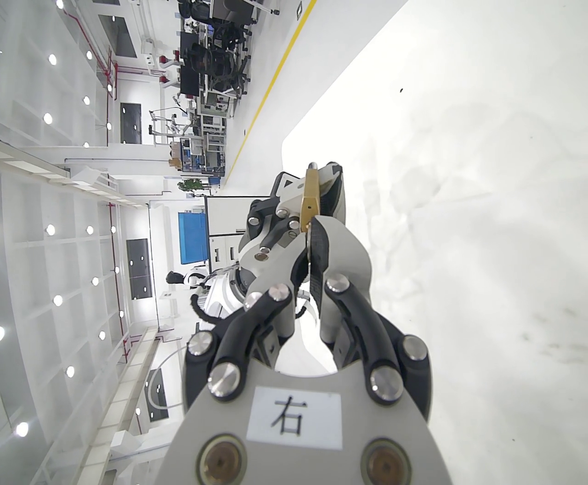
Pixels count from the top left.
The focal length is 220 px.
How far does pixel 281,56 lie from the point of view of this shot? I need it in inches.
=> 89.2 in
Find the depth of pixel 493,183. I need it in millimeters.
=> 188 mm
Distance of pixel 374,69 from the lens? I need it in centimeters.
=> 28.9 cm
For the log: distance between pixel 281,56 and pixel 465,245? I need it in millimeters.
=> 2821 mm
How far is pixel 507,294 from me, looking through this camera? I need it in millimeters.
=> 186 mm
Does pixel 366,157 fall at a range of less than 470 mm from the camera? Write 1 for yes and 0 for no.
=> 1
